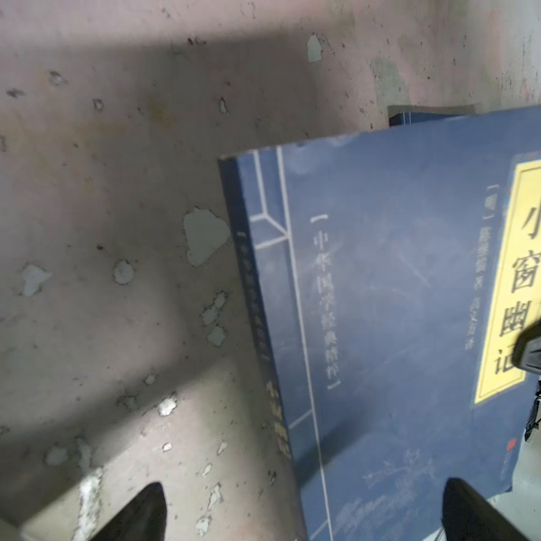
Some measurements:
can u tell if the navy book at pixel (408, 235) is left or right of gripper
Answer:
The navy book at pixel (408, 235)? right.
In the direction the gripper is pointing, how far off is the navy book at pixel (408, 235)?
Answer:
I'd say 1.0 in.
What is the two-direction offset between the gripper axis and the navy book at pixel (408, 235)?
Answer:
Move the gripper 1.2 in to the right and 2.6 in up.
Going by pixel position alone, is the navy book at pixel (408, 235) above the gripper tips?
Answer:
Yes.
